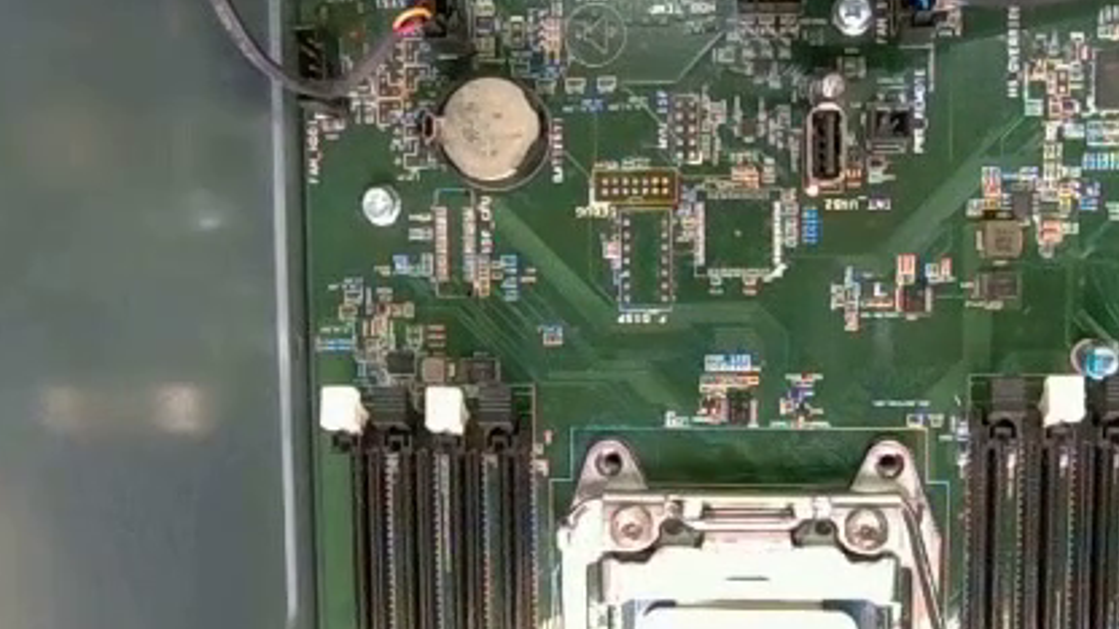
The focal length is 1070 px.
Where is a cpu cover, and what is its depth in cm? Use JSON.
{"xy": [746, 522], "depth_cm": 21.0}
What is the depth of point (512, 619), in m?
0.218
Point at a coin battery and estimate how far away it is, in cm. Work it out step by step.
Position in the image: (488, 133)
Edge pixels: (453, 165), (526, 93)
Size in pixels = sqrt((526 - 453)^2 + (165 - 93)^2) = 103 px
Actual size ≈ 2.0 cm
Depth = focal length * actual size / size in pixels = 1070 * 2.0 / 103 = 20.8 cm
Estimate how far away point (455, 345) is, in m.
0.218
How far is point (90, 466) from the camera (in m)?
0.152
